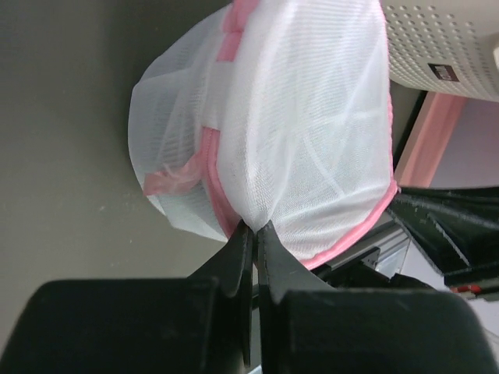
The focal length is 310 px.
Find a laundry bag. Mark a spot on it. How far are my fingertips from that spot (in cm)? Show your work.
Where the fingertips would meet: at (255, 226), depth ≈ 14.9 cm
Laundry bag: at (260, 117), depth ≈ 12.7 cm
Forward = object depth - fingertip depth = 12.7 - 14.9 = -2.2 cm
Right of the fingertips ≈ 0.2 cm
Down from the fingertips ≈ -4.8 cm
Total distance = sqrt(forward^2 + right^2 + down^2) = sqrt((-2.2)^2 + 0.2^2 + (-4.8)^2) = 5.3 cm
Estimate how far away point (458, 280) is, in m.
0.225
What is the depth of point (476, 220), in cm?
20.2
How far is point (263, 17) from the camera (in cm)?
12.3
